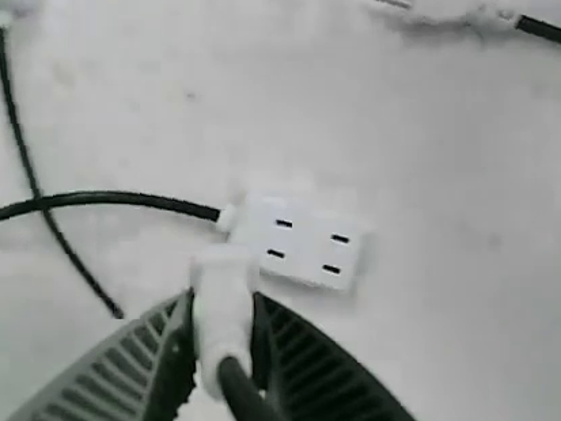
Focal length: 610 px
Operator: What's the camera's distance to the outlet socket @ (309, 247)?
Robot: 25.7 cm
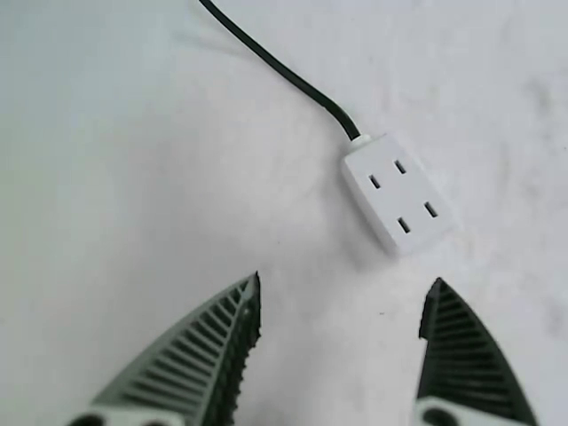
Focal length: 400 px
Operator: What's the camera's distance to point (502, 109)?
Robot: 18.6 cm
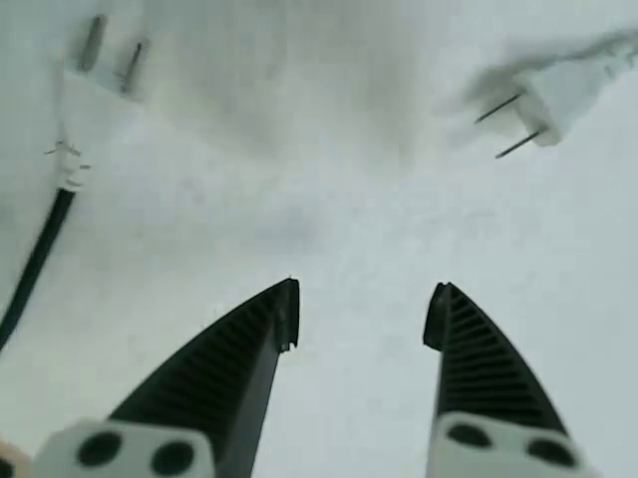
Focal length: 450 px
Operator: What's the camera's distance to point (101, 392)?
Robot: 19.2 cm
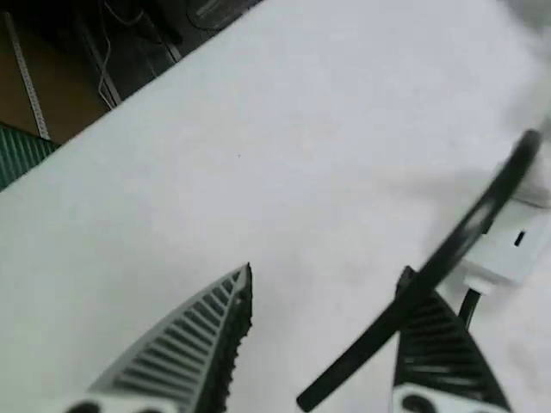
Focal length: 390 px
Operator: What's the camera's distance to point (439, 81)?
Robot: 21.3 cm
